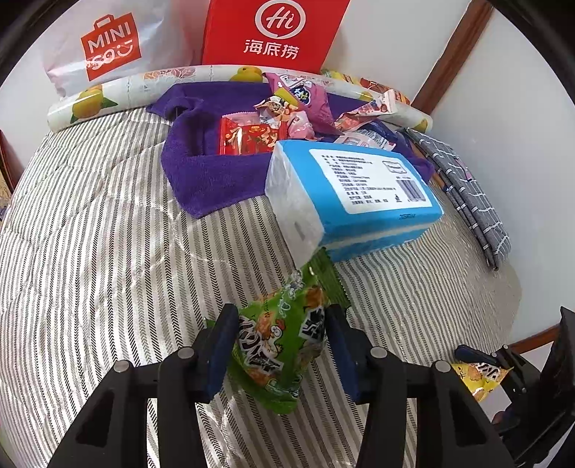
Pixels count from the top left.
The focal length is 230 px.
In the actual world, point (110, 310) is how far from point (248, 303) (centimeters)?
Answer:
9.9 cm
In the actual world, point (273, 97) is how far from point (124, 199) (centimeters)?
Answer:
19.3 cm
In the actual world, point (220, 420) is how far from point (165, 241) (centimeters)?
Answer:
12.9 cm
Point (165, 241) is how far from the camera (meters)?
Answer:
0.151 m
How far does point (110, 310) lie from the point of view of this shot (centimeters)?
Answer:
11.1 cm
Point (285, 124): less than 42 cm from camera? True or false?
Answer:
true
